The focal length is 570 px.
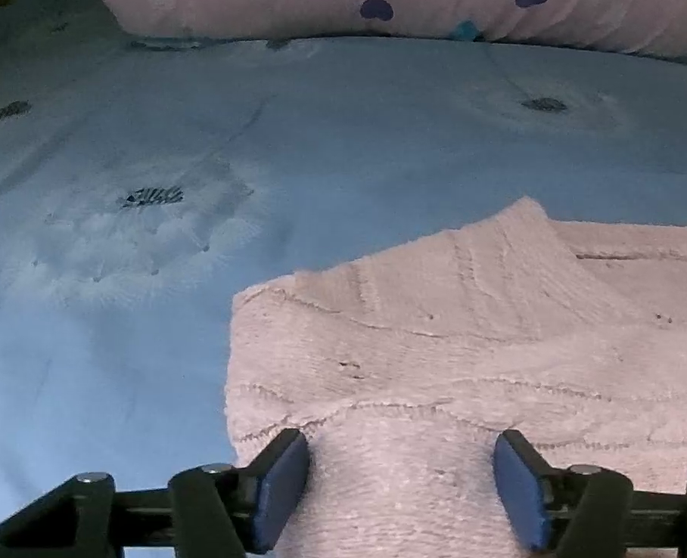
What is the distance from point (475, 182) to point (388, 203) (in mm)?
61

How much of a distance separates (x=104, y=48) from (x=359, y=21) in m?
0.41

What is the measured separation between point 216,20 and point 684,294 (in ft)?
2.10

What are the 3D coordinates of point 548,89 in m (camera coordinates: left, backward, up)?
(-0.204, -0.529, 0.197)

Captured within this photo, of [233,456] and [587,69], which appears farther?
[587,69]

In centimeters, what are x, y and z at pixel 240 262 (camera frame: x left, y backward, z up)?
(5.2, -28.1, 0.8)

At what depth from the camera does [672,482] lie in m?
0.14

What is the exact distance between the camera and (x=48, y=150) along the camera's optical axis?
0.44m

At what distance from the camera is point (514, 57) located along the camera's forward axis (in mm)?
620

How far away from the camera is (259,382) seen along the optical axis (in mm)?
191

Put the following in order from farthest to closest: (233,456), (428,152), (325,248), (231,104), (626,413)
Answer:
(231,104) > (428,152) > (325,248) > (233,456) > (626,413)

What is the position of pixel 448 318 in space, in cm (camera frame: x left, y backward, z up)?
(-4.3, -23.1, -1.6)

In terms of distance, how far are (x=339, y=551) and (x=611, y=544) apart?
70 mm

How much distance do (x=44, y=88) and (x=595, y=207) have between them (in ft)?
2.17

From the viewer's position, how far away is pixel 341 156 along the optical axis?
15.20 inches

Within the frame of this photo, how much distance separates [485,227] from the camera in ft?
0.89

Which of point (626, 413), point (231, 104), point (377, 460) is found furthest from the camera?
point (231, 104)

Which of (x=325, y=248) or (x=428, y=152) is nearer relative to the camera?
(x=325, y=248)

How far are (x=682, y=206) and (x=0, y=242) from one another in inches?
17.18

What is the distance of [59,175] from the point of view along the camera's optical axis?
395mm

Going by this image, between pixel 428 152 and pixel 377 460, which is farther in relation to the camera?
pixel 428 152

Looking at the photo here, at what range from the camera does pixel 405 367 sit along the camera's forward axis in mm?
201

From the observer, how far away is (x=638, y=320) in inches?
8.81
